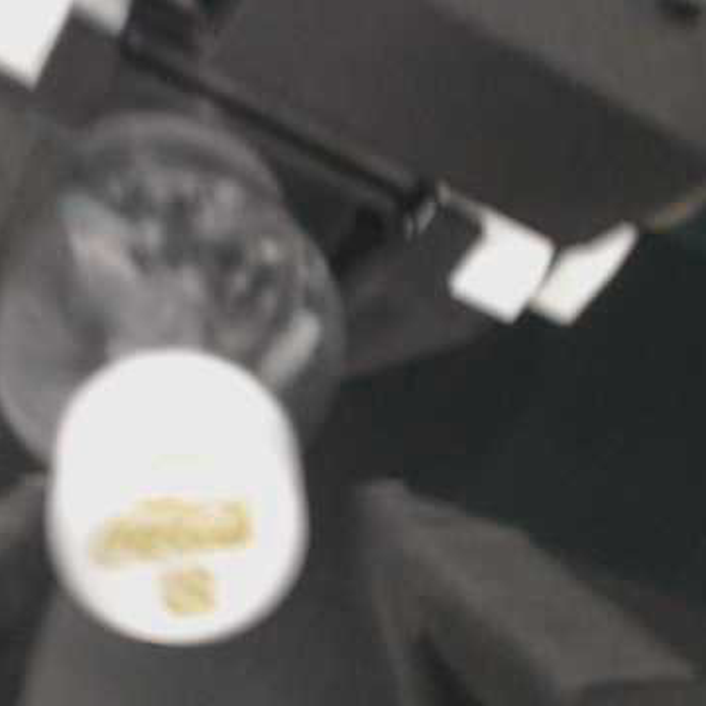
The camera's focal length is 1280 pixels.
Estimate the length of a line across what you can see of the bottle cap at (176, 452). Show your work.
True span ≈ 4.0 cm
Opposite edges: (176, 349), (176, 644)
Span in pixels = 644 - 349 = 295 px
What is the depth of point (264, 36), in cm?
14.4
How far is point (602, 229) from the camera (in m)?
0.158
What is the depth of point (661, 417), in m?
0.368
